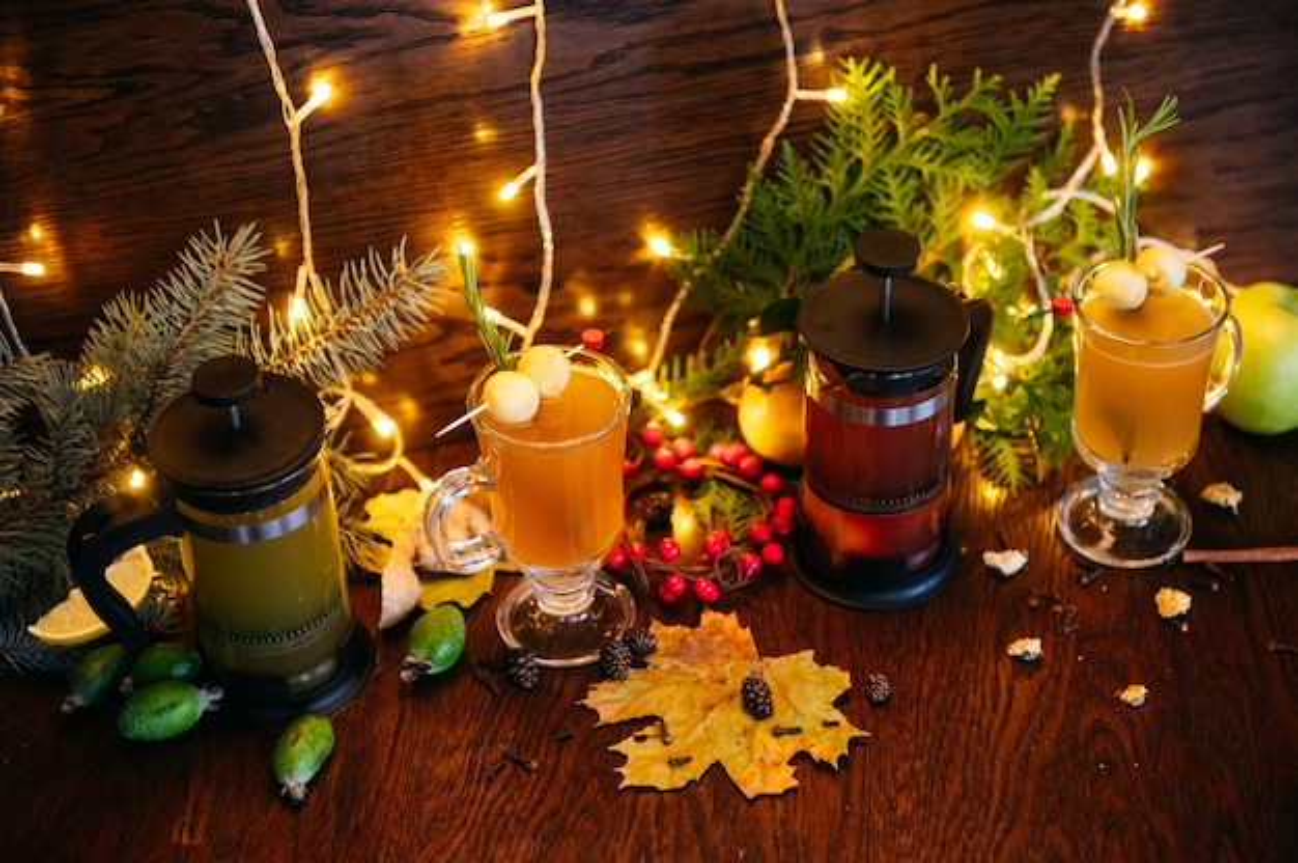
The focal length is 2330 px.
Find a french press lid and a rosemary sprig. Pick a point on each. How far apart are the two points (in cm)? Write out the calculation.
French press lid: pixel (237, 436), depth ≈ 102.1 cm
Rosemary sprig: pixel (1133, 162), depth ≈ 111.4 cm
Offset in the image plane ≈ 43.2 cm
Depth offset = 111.4 − 102.1 = 9.3 cm
Distance = √(offset in the image plane² + depth offset²) = √(43.2² + 9.3²) = 44.2 cm
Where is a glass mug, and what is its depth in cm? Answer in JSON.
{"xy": [548, 515], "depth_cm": 107.7}
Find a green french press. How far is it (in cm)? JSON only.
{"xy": [243, 544], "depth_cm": 103.5}
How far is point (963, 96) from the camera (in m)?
1.224
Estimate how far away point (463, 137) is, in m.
1.151
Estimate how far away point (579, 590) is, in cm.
113.7
